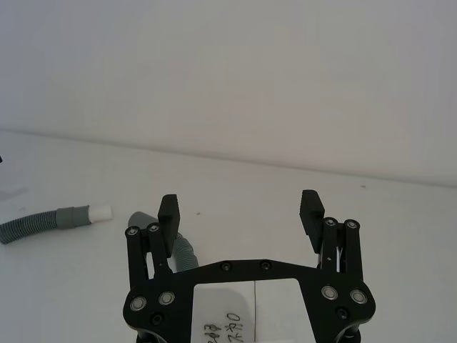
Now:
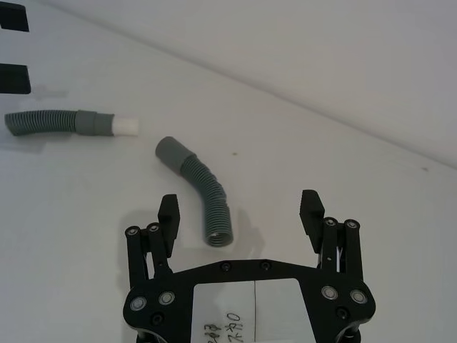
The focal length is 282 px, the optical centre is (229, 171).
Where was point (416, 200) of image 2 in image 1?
[360, 213]
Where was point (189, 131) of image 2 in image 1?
[156, 205]
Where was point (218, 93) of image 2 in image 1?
[177, 168]
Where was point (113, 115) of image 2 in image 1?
[88, 206]
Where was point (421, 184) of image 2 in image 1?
[362, 199]
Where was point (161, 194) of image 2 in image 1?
hidden
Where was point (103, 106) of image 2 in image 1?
[79, 202]
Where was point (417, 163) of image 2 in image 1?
[355, 183]
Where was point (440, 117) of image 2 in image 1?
[357, 143]
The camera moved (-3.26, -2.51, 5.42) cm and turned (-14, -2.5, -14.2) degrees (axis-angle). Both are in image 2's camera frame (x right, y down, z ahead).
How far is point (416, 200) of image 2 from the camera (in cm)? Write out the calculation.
Match in image 1: (360, 213)
Lens distortion: small
Corrected for the turn = (360, 213) rotated by (14, 2.5, 14.2) degrees = (366, 177)
Shift in x = 366 − 416 = -50 px
Pixels from centre = 366 − 229 = 137 px
Depth = (focal length × move right − pixels from centre × move ahead) ÷ shift = (282 × (-3.26) − 137 × 5.42) ÷ (-50) = (-919.32 − 742.54) ÷ (-50) = -1661.86 ÷ (-50) = 33.2 cm
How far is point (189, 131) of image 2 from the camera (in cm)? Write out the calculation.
Match in image 1: (156, 205)
Lens distortion: small
Corrected for the turn = (156, 205) rotated by (14, 2.5, 14.2) degrees = (171, 119)
Shift in x = 171 − 189 = -18 px
Pixels from centre = 171 − 229 = -58 px
Depth = (focal length × move right − pixels from centre × move ahead) ÷ shift = (282 × (-3.26) − (-58) × 5.42) ÷ (-18) = (-919.32 − (-314.36)) ÷ (-18) = -604.96 ÷ (-18) = 33.6 cm
